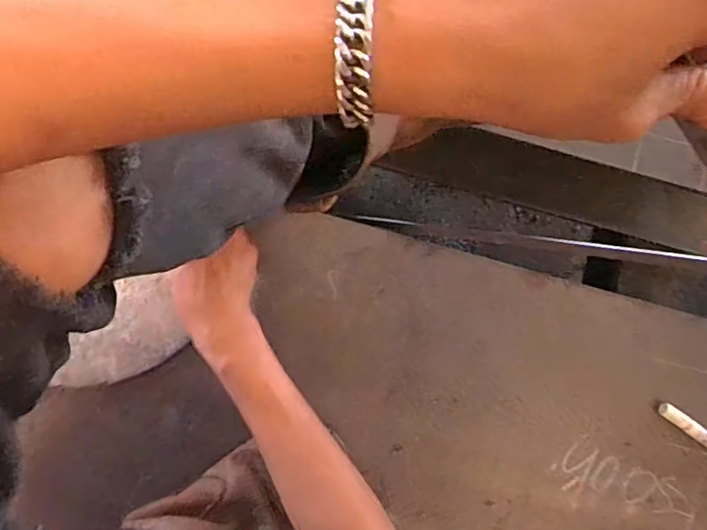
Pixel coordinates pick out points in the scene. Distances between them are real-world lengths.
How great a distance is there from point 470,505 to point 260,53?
56.7cm

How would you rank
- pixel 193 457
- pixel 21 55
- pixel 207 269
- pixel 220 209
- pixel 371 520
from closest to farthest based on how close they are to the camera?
pixel 21 55 < pixel 220 209 < pixel 371 520 < pixel 207 269 < pixel 193 457

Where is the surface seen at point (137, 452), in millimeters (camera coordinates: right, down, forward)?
(-213, 185, 596)

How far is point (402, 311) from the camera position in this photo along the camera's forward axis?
2.039 ft

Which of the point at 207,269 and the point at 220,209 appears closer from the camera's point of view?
the point at 220,209

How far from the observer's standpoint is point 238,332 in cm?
51.5

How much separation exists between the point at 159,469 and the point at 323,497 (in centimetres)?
20.8

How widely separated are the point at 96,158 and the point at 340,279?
393 mm

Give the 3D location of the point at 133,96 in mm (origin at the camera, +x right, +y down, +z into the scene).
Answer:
(-62, -47, 169)

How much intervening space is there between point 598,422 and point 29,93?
0.607 meters

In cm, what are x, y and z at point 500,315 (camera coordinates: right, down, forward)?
(15.3, 5.3, 61.8)

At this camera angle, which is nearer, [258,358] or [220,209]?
[220,209]

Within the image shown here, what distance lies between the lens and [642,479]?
62.0 cm

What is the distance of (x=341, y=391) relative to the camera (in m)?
0.617

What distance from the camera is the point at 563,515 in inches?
24.02

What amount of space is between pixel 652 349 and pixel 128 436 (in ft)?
1.762

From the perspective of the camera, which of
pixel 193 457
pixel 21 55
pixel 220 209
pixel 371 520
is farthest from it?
pixel 193 457

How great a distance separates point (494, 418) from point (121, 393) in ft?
1.243

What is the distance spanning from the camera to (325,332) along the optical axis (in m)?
0.615

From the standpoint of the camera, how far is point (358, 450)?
0.617m

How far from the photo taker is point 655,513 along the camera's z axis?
2.033ft

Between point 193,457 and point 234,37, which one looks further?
point 193,457

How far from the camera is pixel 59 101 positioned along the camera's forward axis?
0.167 m
